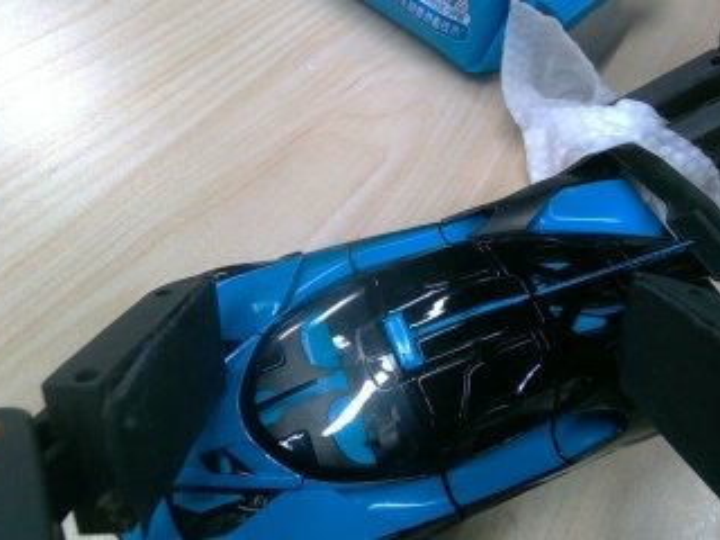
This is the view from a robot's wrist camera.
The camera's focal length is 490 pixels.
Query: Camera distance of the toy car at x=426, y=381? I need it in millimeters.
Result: 92mm
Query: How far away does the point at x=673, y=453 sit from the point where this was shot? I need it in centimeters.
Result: 12cm
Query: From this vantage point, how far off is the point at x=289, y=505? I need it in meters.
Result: 0.09m
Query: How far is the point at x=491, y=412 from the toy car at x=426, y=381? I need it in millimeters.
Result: 14mm
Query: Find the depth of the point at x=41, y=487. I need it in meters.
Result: 0.05m
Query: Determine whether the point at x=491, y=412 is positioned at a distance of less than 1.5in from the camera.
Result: no
